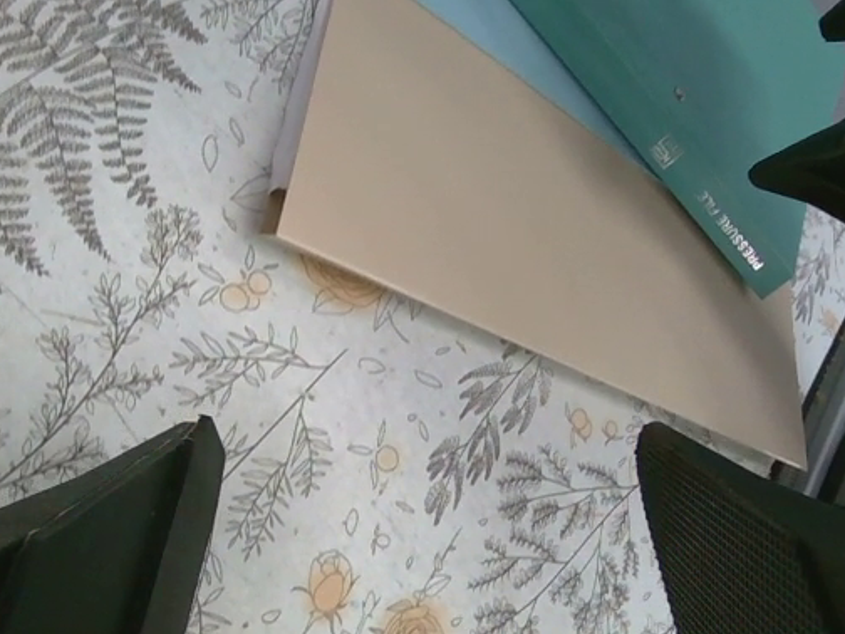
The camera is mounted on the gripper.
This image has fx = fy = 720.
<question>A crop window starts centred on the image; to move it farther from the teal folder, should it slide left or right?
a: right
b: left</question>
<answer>b: left</answer>
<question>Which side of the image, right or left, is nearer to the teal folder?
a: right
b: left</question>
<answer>a: right</answer>
